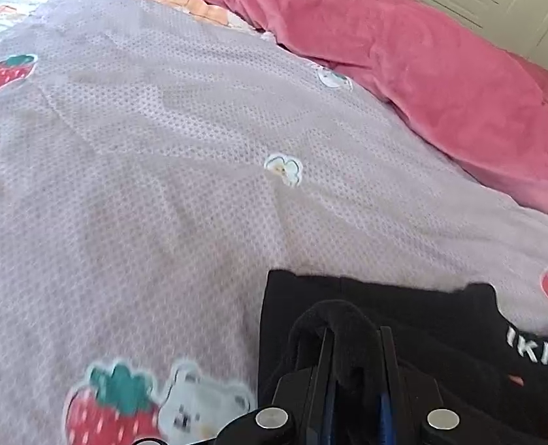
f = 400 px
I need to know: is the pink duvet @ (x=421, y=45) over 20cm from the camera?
yes
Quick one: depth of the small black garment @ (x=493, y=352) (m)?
0.25
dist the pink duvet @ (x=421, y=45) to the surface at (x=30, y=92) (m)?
0.46
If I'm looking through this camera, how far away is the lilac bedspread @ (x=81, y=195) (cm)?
23
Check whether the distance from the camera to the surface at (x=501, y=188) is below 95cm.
yes
